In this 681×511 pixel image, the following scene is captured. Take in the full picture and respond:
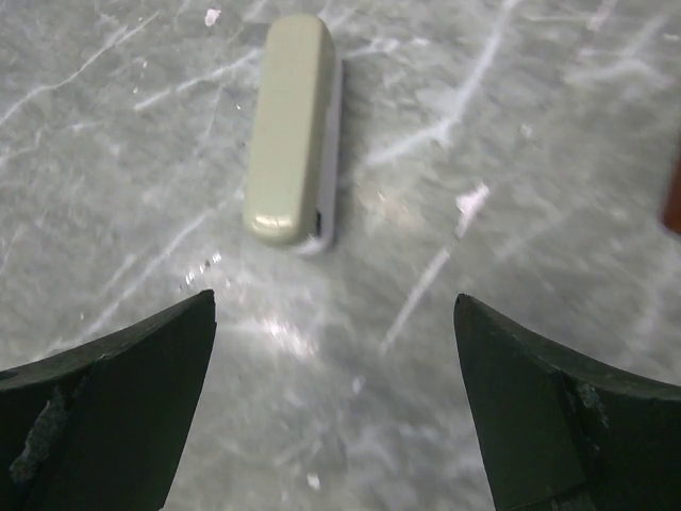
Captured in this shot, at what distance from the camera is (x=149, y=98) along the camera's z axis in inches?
9.48

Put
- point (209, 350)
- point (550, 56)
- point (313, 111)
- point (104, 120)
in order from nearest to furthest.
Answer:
point (209, 350) < point (313, 111) < point (550, 56) < point (104, 120)

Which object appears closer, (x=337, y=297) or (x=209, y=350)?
(x=209, y=350)

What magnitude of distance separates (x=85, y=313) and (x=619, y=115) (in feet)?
0.991

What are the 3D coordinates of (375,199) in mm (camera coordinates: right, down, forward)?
(14, -27, 212)

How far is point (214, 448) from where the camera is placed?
22.7 centimetres

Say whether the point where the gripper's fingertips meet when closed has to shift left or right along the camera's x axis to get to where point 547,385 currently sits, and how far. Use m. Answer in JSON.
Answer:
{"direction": "right", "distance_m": 0.043}

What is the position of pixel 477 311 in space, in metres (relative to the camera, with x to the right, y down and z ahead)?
(0.039, 0.017, 0.126)

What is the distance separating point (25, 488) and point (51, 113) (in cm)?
26.1

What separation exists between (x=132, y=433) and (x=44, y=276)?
21.3 centimetres

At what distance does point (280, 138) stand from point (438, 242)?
0.089m

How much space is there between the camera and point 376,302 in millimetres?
210

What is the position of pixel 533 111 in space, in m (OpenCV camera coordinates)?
(0.088, -0.067, 0.197)

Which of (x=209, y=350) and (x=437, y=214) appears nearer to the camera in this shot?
(x=209, y=350)

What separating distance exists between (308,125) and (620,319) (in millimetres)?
163

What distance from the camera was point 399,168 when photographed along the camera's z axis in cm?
21.0

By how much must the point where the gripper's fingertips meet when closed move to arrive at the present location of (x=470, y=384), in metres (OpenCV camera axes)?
(0.044, 0.023, -0.018)

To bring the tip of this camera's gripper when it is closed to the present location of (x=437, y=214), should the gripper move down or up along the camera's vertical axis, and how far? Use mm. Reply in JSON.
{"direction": "up", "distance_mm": 38}

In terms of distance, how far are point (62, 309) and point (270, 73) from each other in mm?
191

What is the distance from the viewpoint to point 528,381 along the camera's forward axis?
8.8 centimetres

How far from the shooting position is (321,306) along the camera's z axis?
0.710 feet

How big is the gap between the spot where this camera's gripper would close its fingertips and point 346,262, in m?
0.067

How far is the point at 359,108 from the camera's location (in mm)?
215

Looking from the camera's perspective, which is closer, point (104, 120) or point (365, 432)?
point (365, 432)

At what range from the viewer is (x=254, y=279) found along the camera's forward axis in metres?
0.224

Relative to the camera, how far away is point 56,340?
0.824ft

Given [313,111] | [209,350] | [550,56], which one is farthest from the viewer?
[550,56]
